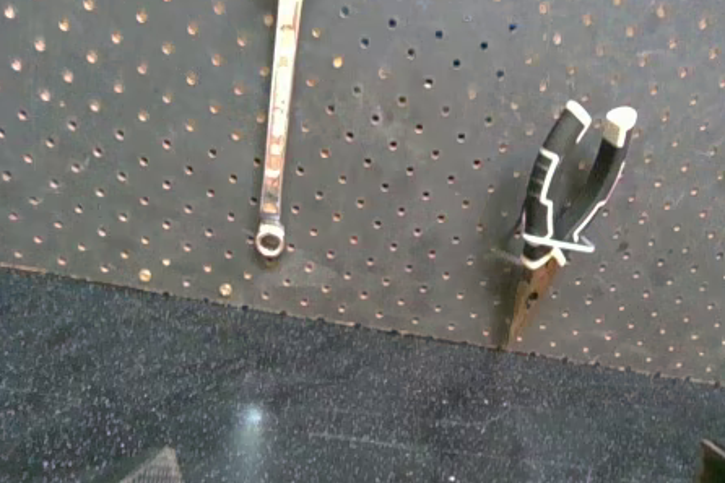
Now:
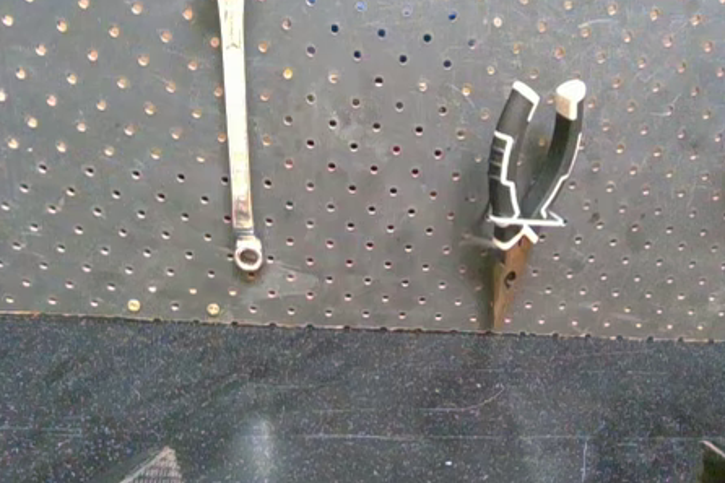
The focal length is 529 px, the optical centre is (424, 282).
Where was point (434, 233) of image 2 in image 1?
[460, 242]
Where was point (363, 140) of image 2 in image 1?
[403, 140]
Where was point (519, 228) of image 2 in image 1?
[549, 249]
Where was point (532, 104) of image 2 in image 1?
[583, 127]
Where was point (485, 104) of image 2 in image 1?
[531, 120]
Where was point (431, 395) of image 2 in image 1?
[438, 406]
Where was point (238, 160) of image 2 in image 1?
[274, 142]
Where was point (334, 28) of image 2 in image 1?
[391, 23]
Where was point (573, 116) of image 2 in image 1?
[620, 143]
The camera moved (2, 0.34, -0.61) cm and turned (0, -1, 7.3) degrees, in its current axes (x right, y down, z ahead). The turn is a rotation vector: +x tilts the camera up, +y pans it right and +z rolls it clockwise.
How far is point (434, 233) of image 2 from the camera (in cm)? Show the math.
In image 1: (460, 242)
Lens distortion: small
With the camera's turn undone = (460, 242) rotated by (0, 1, -7.3) degrees = (464, 237)
Disparity in x = 464 − 434 = 30 px
Pixels from centre = 464 − 424 = 40 px
Depth = (focal length × move right − pixels from centre × move ahead) ÷ disparity = (529 × 2 − 40 × (-0.61)) ÷ 30 = (1058 − (-24.4)) ÷ 30 = 1082.4 ÷ 30 = 36.1 cm
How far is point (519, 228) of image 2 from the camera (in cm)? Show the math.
In image 1: (549, 249)
Lens distortion: small
With the camera's turn undone = (549, 249) rotated by (0, 1, -7.3) degrees = (554, 233)
Disparity in x = 554 − 519 = 35 px
Pixels from centre = 554 − 424 = 130 px
Depth = (focal length × move right − pixels from centre × move ahead) ÷ disparity = (529 × 2 − 130 × (-0.61)) ÷ 35 = (1058 − (-79.3)) ÷ 35 = 1137.3 ÷ 35 = 32.5 cm
